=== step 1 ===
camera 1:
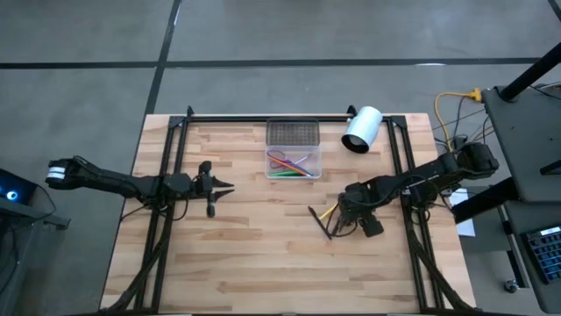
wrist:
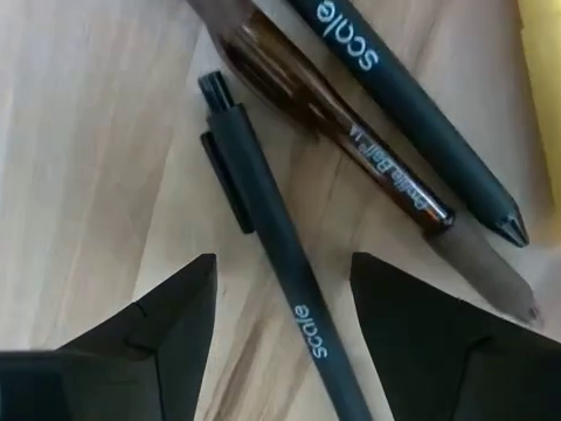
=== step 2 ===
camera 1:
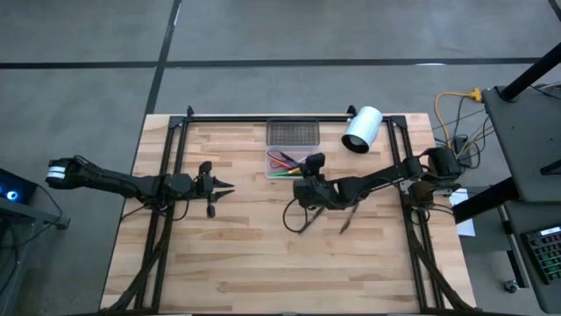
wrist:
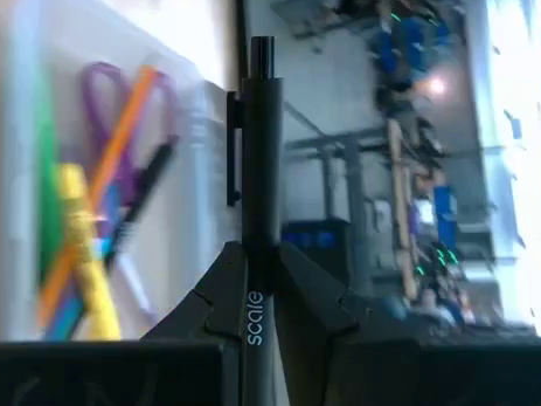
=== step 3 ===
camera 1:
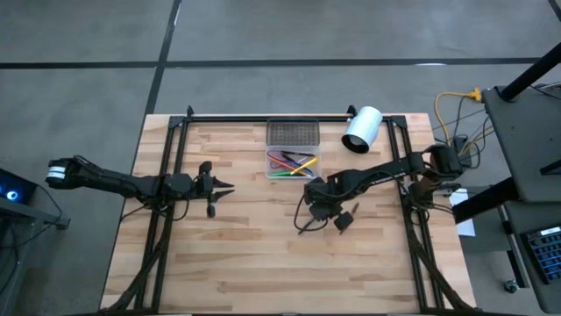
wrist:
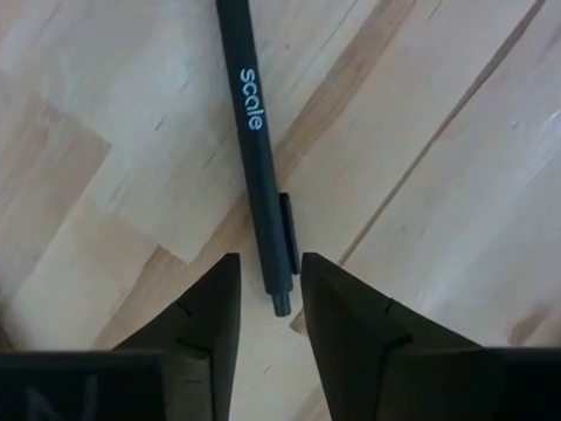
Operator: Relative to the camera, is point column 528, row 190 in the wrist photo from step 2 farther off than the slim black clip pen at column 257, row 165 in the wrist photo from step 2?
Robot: yes
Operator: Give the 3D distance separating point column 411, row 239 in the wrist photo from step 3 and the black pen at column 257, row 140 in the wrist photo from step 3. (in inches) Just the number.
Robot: 2.7
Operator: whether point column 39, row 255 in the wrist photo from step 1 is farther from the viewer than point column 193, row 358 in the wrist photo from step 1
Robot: yes
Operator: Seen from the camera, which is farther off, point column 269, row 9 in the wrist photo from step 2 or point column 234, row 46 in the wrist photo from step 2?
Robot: point column 269, row 9 in the wrist photo from step 2
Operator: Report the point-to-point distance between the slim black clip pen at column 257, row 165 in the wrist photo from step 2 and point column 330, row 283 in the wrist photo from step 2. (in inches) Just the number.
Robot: 1.2
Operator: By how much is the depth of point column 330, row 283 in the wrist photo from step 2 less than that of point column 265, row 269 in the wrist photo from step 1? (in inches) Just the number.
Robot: 0.9
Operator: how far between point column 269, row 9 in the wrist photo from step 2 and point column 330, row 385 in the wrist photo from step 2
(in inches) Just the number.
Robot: 123.7
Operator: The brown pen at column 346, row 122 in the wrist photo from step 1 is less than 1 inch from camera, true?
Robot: no
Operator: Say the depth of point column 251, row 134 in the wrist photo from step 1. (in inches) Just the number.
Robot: 3.7
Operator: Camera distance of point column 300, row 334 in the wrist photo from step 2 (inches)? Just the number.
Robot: 3.3
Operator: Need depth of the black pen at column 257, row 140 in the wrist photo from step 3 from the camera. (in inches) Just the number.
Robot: 4.7
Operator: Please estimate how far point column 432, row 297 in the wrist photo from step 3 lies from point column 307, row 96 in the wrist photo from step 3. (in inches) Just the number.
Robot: 3.5
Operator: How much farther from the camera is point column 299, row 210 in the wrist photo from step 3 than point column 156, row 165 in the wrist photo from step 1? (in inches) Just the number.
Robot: 1.5
